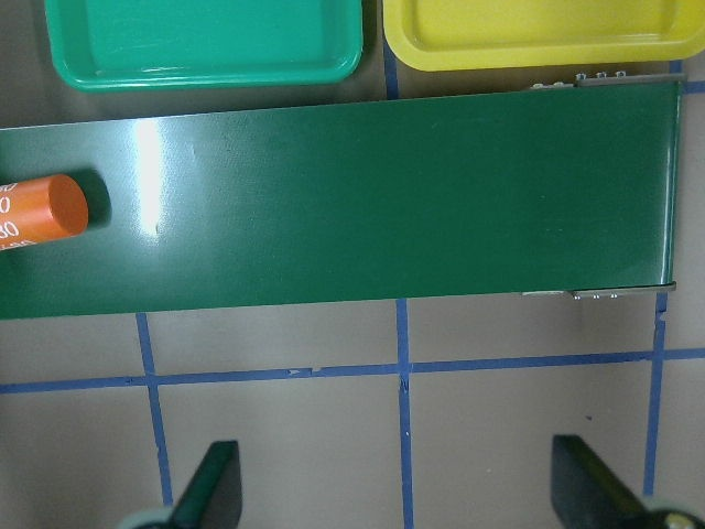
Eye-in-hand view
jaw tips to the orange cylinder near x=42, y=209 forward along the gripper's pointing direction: 21.1 cm.
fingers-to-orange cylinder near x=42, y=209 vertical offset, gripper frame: Up 7.8 cm.
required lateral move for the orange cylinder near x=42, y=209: Left.
